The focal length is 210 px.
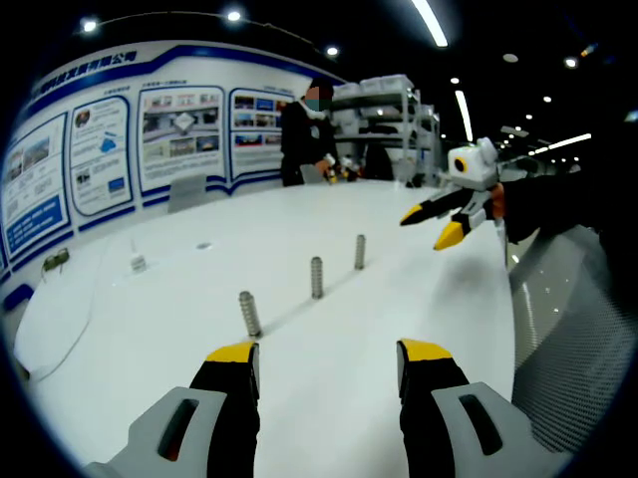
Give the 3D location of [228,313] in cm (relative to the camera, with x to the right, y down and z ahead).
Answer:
(-12.3, 8.9, 24.4)

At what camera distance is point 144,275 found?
30.9 cm

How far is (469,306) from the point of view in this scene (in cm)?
23.7

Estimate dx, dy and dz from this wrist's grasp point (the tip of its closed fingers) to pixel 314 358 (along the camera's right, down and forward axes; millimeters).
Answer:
(-12, 54, 72)

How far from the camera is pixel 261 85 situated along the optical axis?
1938 mm

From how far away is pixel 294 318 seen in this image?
241 mm

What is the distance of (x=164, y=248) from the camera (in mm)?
431

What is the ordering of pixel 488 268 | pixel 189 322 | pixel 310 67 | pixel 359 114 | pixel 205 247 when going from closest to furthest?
pixel 189 322 → pixel 488 268 → pixel 205 247 → pixel 310 67 → pixel 359 114

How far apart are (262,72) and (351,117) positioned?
148.6 centimetres

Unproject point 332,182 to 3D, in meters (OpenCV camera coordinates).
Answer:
(0.062, -0.425, 1.407)

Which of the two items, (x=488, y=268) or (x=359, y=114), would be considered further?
(x=359, y=114)

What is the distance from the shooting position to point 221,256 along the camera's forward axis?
395 millimetres

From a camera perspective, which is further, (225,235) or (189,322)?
(225,235)

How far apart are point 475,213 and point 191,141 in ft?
7.49

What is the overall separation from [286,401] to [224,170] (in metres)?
2.35

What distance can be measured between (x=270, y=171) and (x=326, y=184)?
1397 millimetres

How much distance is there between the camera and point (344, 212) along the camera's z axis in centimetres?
68.9

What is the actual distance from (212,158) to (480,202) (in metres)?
2.31

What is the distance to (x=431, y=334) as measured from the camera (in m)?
0.20

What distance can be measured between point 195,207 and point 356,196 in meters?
0.78

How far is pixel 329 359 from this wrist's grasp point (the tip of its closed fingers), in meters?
0.09

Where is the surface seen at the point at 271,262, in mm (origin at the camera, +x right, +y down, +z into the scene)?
(-94, 32, 373)

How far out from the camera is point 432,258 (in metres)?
0.38

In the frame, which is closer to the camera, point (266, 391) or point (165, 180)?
point (266, 391)

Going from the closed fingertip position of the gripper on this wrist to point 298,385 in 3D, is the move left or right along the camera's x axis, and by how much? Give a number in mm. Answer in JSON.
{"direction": "left", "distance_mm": 26}

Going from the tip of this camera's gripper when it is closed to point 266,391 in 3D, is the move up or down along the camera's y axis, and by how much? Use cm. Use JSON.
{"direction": "down", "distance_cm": 7.2}

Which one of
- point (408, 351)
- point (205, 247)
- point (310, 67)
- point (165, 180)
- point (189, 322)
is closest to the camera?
point (408, 351)
